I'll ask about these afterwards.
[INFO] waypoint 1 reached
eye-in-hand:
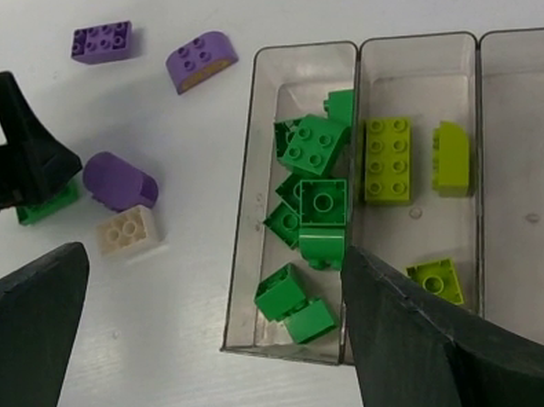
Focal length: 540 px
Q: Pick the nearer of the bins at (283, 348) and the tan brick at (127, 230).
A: the bins
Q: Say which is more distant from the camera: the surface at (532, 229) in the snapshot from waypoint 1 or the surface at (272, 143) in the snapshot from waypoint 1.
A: the surface at (272, 143) in the snapshot from waypoint 1
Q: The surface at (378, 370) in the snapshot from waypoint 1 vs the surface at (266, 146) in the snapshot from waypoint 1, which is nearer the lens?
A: the surface at (378, 370) in the snapshot from waypoint 1
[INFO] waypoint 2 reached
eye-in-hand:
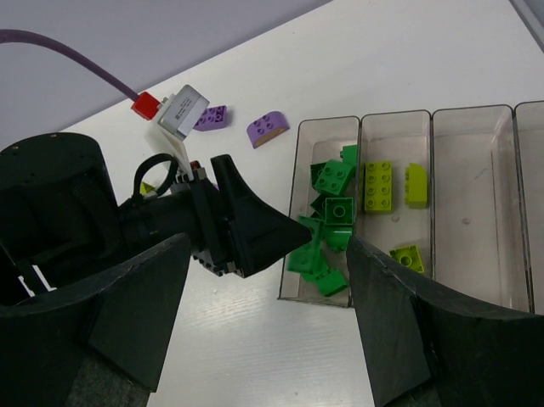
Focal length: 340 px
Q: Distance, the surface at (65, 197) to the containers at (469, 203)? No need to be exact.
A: 40 centimetres
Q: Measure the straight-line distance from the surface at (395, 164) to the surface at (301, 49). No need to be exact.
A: 26 centimetres
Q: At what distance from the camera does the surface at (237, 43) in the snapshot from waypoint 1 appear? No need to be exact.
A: 49 centimetres
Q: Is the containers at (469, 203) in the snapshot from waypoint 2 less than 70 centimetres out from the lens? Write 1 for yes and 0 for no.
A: 1
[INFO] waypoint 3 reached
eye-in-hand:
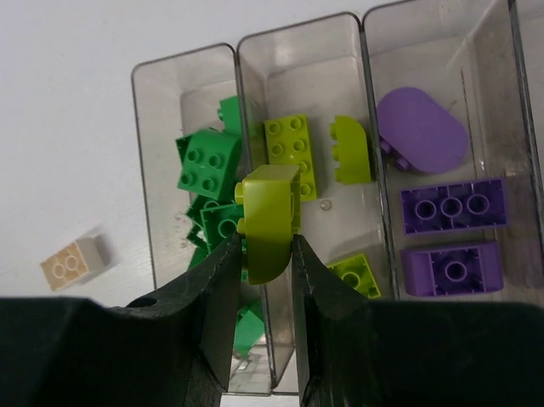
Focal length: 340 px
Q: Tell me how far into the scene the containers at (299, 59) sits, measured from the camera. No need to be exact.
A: 25 centimetres
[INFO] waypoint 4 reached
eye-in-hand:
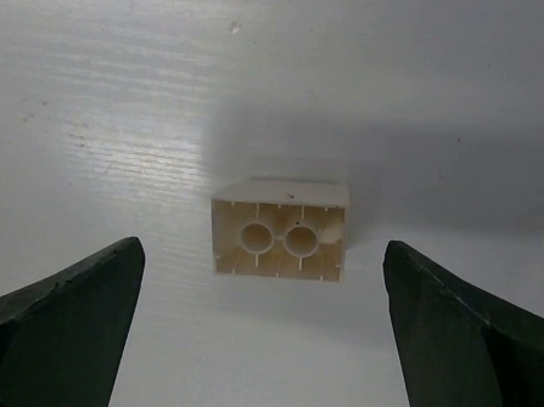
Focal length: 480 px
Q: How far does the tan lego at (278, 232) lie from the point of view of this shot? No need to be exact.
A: 17 centimetres
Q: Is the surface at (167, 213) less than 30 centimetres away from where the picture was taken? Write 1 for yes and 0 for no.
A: 1
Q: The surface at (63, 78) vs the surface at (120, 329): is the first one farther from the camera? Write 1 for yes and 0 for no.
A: 1
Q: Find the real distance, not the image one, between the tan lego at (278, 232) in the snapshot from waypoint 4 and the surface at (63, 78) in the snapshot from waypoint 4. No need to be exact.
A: 10 centimetres
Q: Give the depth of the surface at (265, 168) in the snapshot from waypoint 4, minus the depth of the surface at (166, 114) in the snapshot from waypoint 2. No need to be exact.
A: -7 centimetres
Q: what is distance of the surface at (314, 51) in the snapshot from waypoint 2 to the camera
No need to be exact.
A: 53 centimetres
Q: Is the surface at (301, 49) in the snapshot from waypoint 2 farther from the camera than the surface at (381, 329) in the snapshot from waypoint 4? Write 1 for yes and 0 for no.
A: 1
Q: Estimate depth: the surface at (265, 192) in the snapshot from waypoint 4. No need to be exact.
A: 17 centimetres
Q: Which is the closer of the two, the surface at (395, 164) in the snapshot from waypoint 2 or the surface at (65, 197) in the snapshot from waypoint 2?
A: the surface at (65, 197) in the snapshot from waypoint 2
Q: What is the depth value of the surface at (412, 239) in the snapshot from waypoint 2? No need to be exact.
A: 40 centimetres
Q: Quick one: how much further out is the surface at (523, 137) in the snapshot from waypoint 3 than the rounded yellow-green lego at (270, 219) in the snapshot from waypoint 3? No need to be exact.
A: 5 centimetres
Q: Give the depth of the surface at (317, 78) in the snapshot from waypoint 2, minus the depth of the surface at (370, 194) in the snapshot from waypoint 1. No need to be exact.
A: 12 centimetres
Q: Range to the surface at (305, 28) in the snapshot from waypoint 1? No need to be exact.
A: 47 centimetres
